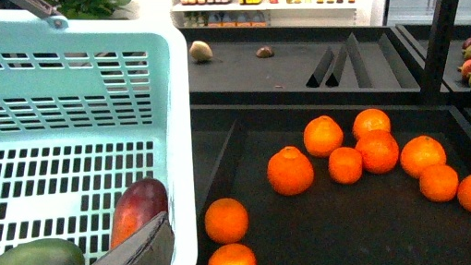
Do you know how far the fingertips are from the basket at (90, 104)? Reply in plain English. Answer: Straight-line range from the fingertips to the basket at (90, 104): 17.1 in.
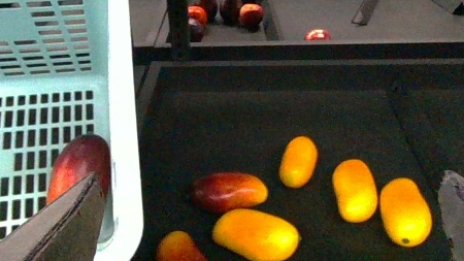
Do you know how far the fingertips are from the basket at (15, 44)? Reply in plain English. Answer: Straight-line range from the fingertips to the basket at (15, 44): 16.6 in.
